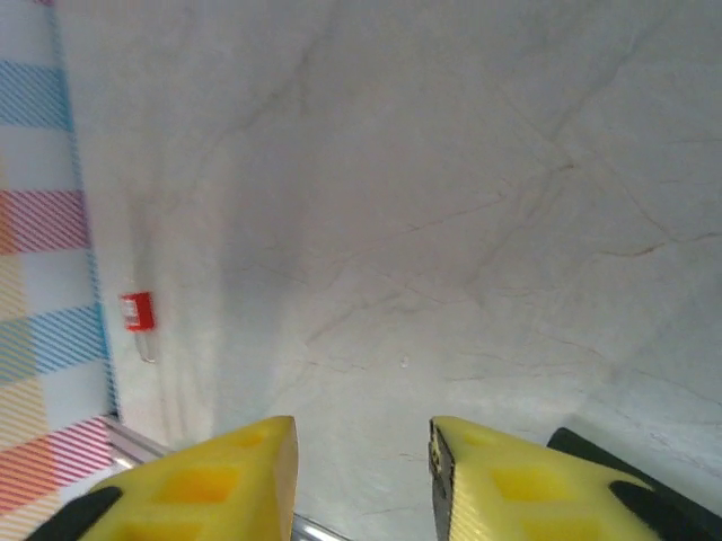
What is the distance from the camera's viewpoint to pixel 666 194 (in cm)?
19.8

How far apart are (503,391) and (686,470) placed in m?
0.090

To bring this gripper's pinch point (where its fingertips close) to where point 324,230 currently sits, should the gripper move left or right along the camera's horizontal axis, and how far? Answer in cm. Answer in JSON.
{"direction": "left", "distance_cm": 2.5}

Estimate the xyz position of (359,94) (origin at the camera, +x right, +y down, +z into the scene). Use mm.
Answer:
(2, -119, 296)

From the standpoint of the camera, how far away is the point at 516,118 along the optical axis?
0.234 meters

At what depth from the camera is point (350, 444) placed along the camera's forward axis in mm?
350

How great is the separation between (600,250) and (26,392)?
72.5 centimetres

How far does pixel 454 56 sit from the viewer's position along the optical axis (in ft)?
0.823

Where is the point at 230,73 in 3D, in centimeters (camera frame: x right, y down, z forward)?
(-10.7, -17.0, 37.6)

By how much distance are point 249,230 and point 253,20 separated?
16.9cm

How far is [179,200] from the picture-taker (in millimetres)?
456

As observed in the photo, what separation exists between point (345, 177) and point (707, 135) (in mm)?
202

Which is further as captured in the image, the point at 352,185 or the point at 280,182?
the point at 280,182

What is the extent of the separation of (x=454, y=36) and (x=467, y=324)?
0.167 metres

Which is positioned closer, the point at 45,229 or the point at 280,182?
the point at 280,182

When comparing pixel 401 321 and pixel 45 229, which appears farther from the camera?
pixel 45 229

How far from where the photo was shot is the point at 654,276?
205mm

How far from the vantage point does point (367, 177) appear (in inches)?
11.88

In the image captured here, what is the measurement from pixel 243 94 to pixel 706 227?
1.087ft

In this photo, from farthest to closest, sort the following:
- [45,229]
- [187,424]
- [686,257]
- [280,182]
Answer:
[45,229]
[187,424]
[280,182]
[686,257]

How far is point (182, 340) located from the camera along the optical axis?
19.50 inches

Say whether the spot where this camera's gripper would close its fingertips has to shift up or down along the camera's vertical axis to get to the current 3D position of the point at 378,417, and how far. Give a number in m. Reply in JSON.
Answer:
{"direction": "down", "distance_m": 0.072}

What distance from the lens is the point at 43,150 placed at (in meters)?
0.628

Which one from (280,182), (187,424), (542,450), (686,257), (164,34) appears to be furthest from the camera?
(187,424)

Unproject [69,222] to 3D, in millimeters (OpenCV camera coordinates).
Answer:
(-426, -74, 654)

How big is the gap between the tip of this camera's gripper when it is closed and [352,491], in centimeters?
30.0

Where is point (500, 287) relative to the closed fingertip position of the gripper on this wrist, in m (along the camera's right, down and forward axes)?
(0.081, -0.026, 0.161)
